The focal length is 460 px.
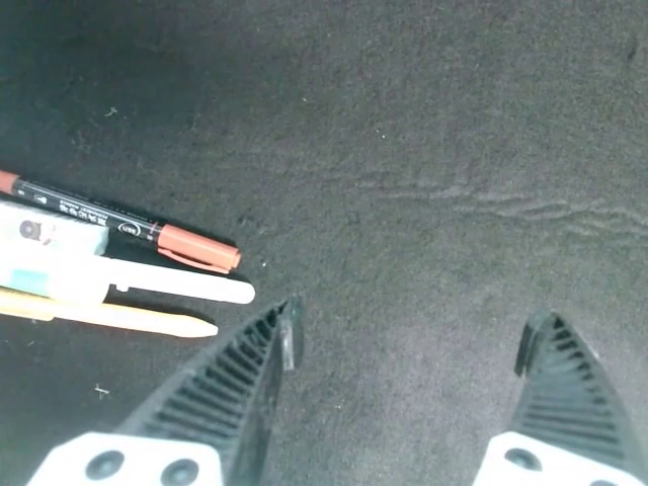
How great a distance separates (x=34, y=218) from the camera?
0.773ft

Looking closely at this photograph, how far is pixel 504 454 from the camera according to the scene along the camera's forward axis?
72mm

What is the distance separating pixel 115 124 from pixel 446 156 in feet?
0.578

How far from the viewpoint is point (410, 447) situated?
263mm

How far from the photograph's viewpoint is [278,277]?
0.251 meters

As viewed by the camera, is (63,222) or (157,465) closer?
(157,465)

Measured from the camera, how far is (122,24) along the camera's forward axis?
241 mm

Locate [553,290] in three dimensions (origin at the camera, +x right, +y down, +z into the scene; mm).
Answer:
(130, 30, 257)

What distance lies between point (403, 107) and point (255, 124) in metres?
0.079

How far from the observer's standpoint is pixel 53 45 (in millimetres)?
241

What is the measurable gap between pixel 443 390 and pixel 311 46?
20.2 centimetres

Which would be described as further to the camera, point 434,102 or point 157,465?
point 434,102

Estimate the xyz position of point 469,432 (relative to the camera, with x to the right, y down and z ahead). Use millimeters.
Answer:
(86, 112, 264)

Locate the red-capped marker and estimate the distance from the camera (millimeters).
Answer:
(122,228), 243 millimeters

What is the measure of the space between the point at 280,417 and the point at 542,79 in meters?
0.233

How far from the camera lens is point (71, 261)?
0.774 feet

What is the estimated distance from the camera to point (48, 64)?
0.242 meters
